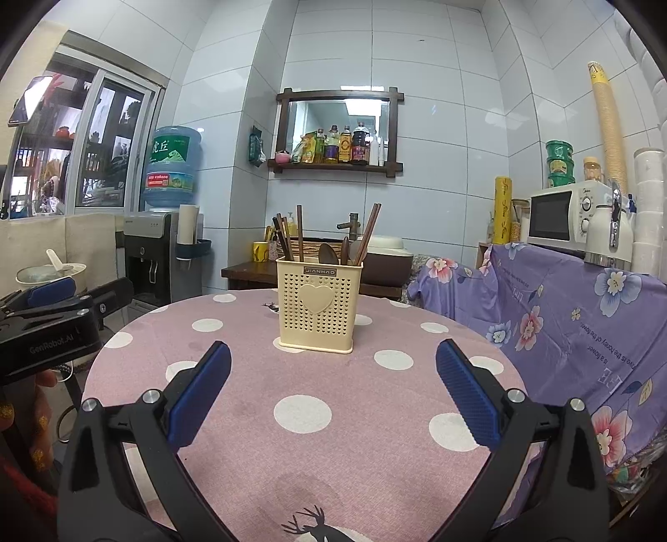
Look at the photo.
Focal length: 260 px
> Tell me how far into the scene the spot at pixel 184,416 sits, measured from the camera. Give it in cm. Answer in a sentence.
From where the picture was taken, the spot at pixel 184,416 is about 6.4 centimetres away.
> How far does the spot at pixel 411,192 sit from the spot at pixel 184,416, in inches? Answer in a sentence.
The real-world distance between the spot at pixel 184,416 and the spot at pixel 411,192 is approximately 57.3 inches.
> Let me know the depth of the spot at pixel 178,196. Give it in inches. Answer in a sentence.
Along the camera's viewing axis, the spot at pixel 178,196 is 38.7 inches out.
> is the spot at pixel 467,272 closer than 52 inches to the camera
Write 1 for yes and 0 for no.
1
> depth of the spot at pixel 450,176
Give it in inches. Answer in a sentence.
Relative to the camera, the spot at pixel 450,176 sits at a depth of 51.0 inches.
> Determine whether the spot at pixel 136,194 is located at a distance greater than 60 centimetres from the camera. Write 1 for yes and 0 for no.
1
